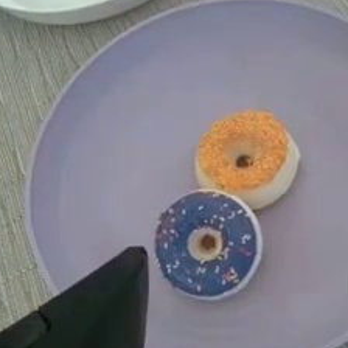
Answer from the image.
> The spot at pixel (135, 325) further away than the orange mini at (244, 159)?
No.
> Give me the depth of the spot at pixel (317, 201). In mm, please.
About 242 millimeters.
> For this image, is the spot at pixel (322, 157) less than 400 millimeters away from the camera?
Yes.
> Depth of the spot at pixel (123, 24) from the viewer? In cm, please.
About 33.0 centimeters.
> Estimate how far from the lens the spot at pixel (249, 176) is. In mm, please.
About 232 millimeters.
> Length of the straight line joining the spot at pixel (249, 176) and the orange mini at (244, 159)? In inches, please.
About 0.5 inches.
